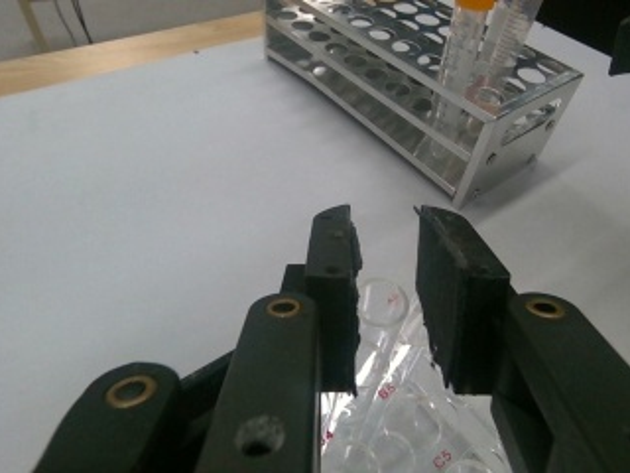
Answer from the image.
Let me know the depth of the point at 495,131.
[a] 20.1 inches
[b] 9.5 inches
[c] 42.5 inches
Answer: [b] 9.5 inches
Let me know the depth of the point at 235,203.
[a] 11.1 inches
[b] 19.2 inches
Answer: [a] 11.1 inches
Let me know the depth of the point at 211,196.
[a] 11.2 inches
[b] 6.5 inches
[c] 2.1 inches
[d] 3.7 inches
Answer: [a] 11.2 inches
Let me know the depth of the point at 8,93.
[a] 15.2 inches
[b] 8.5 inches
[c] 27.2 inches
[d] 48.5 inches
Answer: [a] 15.2 inches
